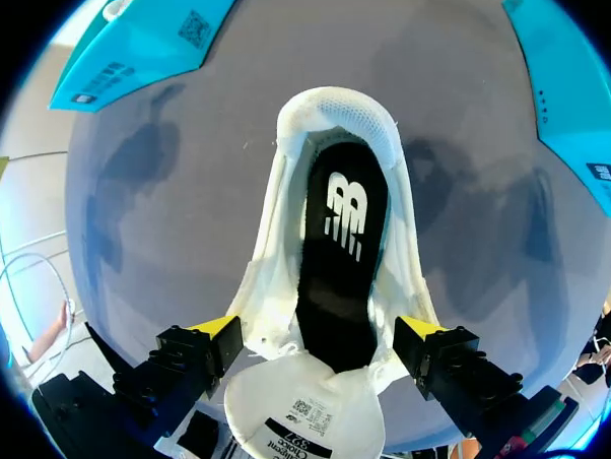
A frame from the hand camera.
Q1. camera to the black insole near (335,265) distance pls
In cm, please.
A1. 15.0

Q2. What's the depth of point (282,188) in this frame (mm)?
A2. 108

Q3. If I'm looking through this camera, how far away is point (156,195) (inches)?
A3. 8.6

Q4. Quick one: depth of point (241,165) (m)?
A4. 0.190

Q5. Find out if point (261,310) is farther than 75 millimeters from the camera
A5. Yes

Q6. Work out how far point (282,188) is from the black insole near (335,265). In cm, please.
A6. 7.1

